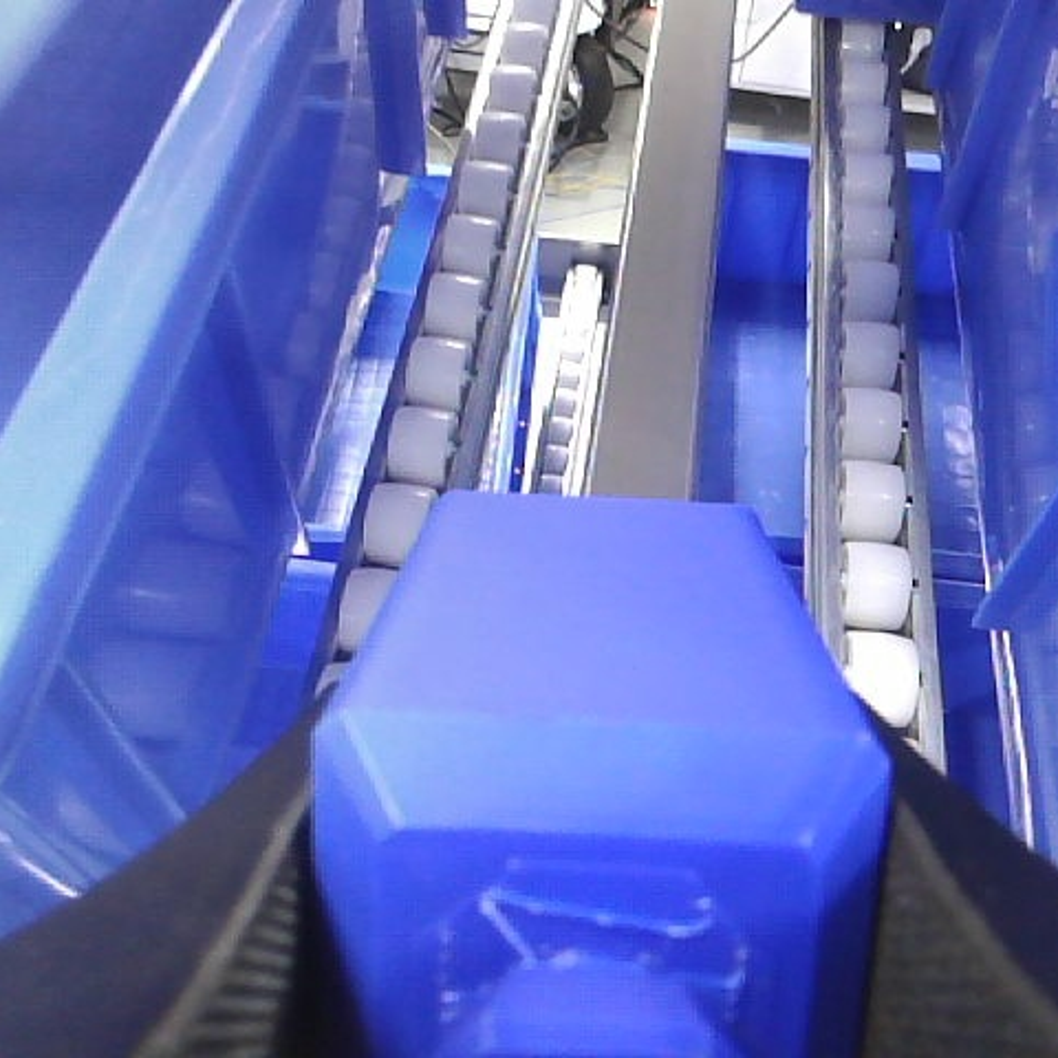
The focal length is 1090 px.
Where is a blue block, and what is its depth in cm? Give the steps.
Pixel: (600, 761)
Opposite edges: (316, 774), (887, 774)
Size in pixels = 887 - 316 = 571 px
True size ≈ 4.4 cm
Depth = focal length × true size / size in pixels = 1090 × 4.4 / 571 = 8.4 cm
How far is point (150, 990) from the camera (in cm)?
6.2
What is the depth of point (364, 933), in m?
0.08
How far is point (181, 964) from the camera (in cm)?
6.5
